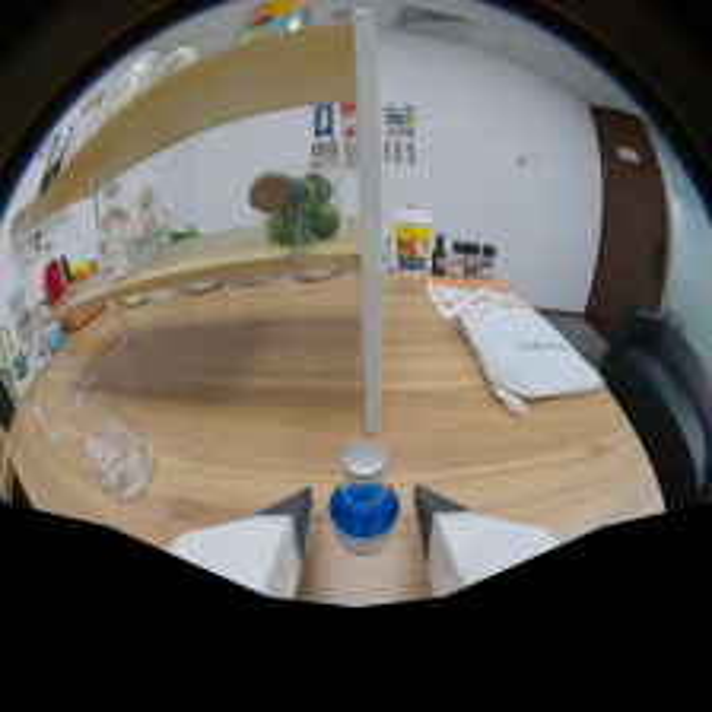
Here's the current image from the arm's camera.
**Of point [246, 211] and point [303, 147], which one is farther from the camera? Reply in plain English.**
Between point [303, 147] and point [246, 211], the one lying at greater depth is point [246, 211].

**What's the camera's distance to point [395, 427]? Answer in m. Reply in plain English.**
Measured from the camera, point [395, 427] is 0.25 metres away.

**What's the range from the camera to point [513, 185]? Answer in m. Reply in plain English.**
In this image, the depth of point [513, 185] is roughly 1.54 metres.

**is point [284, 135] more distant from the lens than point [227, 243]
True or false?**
true

